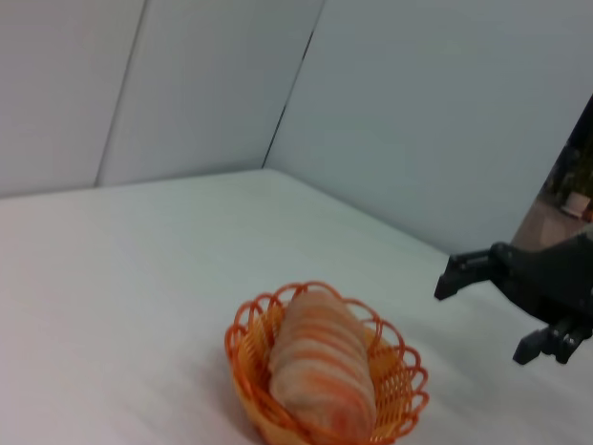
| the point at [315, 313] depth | 374 mm. |
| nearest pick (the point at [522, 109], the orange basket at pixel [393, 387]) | The orange basket at pixel [393, 387]. |
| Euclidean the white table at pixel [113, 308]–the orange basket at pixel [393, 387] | 196 mm. |
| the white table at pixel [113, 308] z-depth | 390 mm. |
